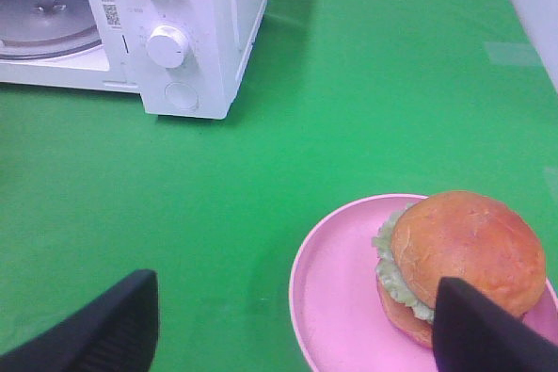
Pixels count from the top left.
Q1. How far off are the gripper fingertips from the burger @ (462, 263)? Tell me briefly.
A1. The burger @ (462, 263) is located 21.9 cm from the end effector's fingertips.

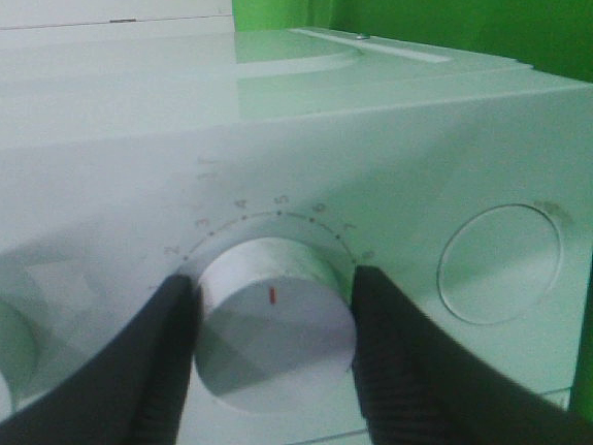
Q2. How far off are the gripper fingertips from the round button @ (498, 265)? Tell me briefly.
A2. The round button @ (498, 265) is located 6.0 cm from the end effector's fingertips.

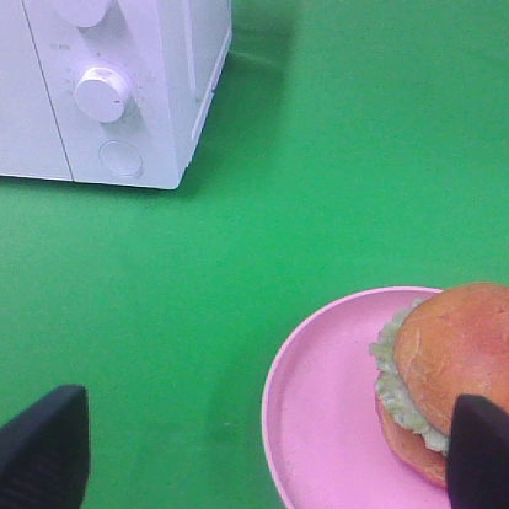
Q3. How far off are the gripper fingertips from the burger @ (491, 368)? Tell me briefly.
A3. The burger @ (491, 368) is located 22.1 cm from the end effector's fingertips.

